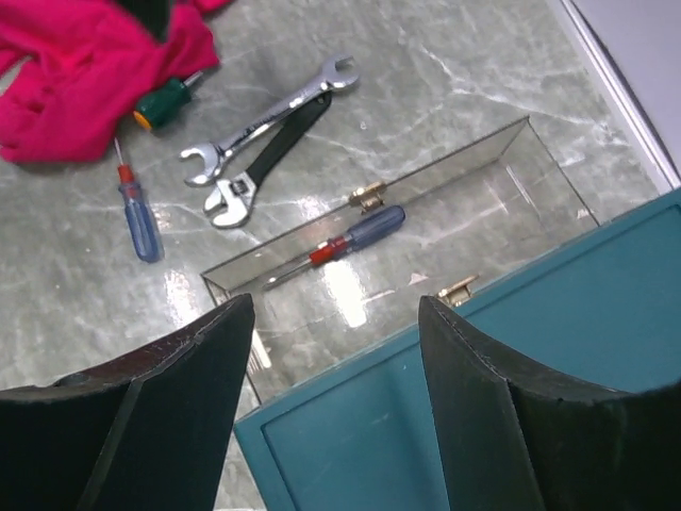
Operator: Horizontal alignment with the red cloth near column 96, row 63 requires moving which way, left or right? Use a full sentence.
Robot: In the photo, the red cloth near column 96, row 63 is found to the left of the gripper.
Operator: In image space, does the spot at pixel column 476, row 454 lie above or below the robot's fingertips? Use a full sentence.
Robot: The spot at pixel column 476, row 454 appears below the robot's fingertips in the picture.
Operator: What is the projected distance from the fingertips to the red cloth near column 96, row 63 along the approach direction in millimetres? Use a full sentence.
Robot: The approach depth from the fingertips to the red cloth near column 96, row 63 is about 341 mm.
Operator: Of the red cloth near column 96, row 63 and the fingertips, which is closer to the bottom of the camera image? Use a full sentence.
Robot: The fingertips are nearer the bottom of the camera image than the red cloth near column 96, row 63.
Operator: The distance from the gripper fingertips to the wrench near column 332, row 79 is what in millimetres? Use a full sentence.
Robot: The wrench near column 332, row 79 lies roughly 375 mm from the fingertips.
